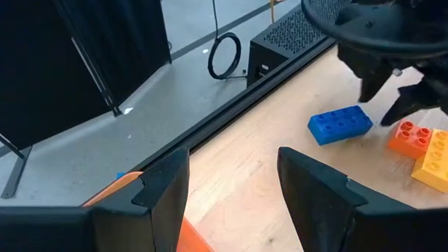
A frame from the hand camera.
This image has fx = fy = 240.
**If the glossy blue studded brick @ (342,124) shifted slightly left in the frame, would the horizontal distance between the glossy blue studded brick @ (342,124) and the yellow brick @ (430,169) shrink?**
No

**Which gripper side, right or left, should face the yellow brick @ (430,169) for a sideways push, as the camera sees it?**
Right

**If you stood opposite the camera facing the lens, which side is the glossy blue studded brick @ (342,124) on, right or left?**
Left

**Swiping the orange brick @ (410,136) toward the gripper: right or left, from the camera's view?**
Left

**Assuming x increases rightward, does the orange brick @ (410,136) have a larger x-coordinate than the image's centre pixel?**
Yes

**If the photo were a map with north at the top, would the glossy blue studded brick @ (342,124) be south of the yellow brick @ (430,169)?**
No

